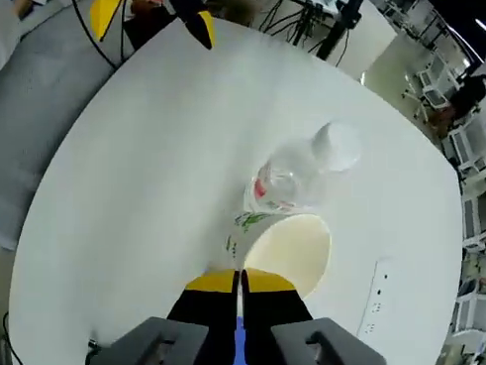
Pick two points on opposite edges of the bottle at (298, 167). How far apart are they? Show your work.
Actual size ~ 5.6 cm
Edge pixels: (277, 149), (328, 193)
Size in pixels = sqrt((328 - 277)**2 + (193 - 149)**2) = 67 px
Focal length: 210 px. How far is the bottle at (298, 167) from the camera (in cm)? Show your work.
Depth = focal length * actual size / size in pixels = 210 * 5.6 / 67 = 17.6 cm
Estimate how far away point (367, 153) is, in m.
0.37
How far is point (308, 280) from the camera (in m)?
0.13
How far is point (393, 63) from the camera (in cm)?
236.3
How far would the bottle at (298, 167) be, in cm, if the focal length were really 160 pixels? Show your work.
Depth = focal length * actual size / size in pixels = 160 * 5.6 / 67 = 13.4 cm
